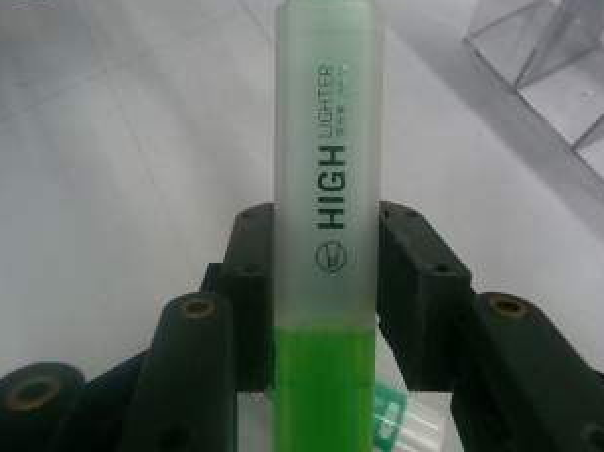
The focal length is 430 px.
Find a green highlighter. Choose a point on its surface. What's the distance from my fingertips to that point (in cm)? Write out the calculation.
Where the fingertips would meet: pixel (320, 247), depth ≈ 11.2 cm
Green highlighter: pixel (330, 18), depth ≈ 7.8 cm
Ahead = object depth - fingertip depth = 7.8 - 11.2 = -3.4 cm
Right of the fingertips ≈ -0.1 cm
Down from the fingertips ≈ -4.4 cm
Straight-line distance = √(ahead² + right² + down²) = √((-3.4)² + (-0.1)² + (-4.4)²) = 5.6 cm
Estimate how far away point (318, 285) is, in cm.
8.1
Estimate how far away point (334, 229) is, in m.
0.080
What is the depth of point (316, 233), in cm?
8.1
